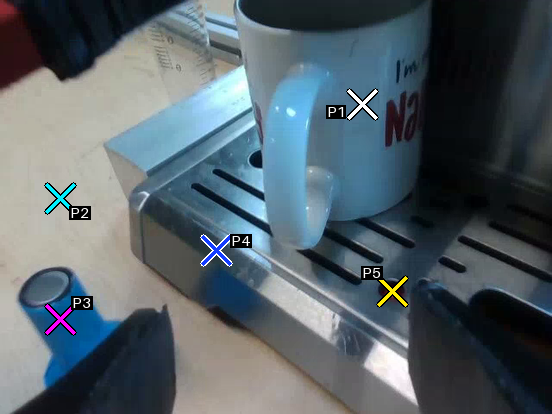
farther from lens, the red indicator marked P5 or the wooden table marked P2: The wooden table.
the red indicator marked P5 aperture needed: 11mm.
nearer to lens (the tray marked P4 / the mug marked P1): The mug.
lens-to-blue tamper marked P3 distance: 225mm.
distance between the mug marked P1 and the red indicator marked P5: 78mm.
